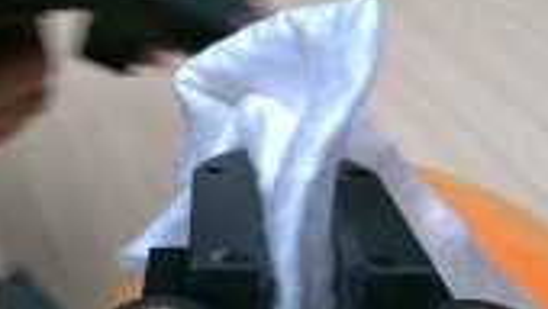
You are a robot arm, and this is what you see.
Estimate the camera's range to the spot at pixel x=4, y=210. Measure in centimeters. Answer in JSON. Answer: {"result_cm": 27.6}
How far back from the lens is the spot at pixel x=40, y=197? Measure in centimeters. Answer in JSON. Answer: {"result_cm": 28.2}
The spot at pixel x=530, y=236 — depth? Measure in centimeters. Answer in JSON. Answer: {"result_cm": 27.1}
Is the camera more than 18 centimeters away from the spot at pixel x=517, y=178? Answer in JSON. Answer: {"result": true}
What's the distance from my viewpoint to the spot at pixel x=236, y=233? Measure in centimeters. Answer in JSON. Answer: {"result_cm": 8.0}
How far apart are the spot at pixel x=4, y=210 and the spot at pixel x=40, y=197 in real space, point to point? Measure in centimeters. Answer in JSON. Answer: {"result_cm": 1.5}
